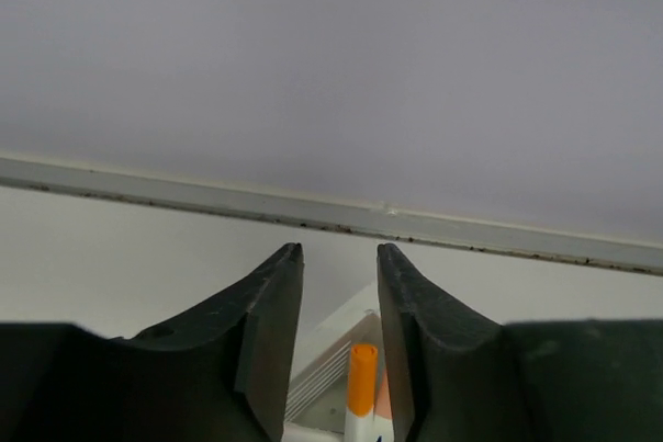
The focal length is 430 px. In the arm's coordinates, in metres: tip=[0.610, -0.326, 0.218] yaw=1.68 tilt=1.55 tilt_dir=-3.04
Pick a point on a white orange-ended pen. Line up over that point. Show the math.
White orange-ended pen: pixel (364, 353)
Spot straight below the gripper: (328, 323)
Offset right in the picture ≈ 0.018 m
Offset up in the picture ≈ -0.012 m
Picture right, in the arm's axes = (cos(yaw), sin(yaw)) = (cos(1.68), sin(1.68)) = (-0.109, 0.994)
Picture up, in the arm's axes = (-sin(yaw), cos(yaw)) = (-0.994, -0.109)
Move = offset right · picture right + offset up · picture up = 0.018 · (-0.109, 0.994) + (-0.012) · (-0.994, -0.109) = (0.010, 0.019) m
Goal = tip + move = (0.610, -0.326) + (0.010, 0.019) = (0.620, -0.307) m
Length of the move = √(0.010² + 0.019²) = 0.021 m
Lined up to begin with (within 0.02 m)? 0.021 ≥ 0.02, so no
